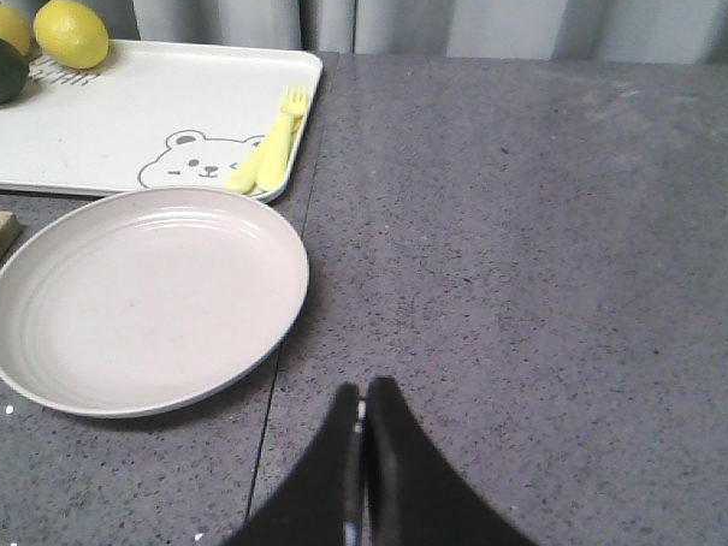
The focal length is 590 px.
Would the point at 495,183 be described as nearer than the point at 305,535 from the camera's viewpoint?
No

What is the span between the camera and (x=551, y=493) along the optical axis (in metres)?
0.310

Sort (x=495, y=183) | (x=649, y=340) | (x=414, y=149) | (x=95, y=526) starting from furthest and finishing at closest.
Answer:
1. (x=414, y=149)
2. (x=495, y=183)
3. (x=649, y=340)
4. (x=95, y=526)

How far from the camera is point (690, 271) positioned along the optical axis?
0.430 m

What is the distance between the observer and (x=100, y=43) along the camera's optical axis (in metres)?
0.611

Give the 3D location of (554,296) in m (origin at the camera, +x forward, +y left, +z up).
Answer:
(0.411, -0.131, -0.016)

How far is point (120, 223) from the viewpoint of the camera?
0.448m

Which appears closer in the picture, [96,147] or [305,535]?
[305,535]

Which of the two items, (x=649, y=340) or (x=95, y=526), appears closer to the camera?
(x=95, y=526)

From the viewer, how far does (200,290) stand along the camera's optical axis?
410 millimetres

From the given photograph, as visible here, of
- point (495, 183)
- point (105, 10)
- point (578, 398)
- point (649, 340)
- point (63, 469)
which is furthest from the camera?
point (105, 10)

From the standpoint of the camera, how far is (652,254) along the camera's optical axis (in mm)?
443

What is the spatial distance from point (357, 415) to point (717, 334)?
1.214 feet

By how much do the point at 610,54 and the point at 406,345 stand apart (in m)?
0.516

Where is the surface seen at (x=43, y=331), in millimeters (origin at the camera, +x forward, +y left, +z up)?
(380, 203, -37)

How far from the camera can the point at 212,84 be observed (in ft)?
2.018

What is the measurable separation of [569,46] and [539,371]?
480 millimetres

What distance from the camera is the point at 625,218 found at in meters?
0.475

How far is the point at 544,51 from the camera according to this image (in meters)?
0.693

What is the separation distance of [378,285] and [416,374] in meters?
0.080

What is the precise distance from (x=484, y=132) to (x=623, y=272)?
0.205m

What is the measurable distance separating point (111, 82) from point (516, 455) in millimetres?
540

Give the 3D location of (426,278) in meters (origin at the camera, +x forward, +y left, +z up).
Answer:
(0.422, -0.045, -0.004)
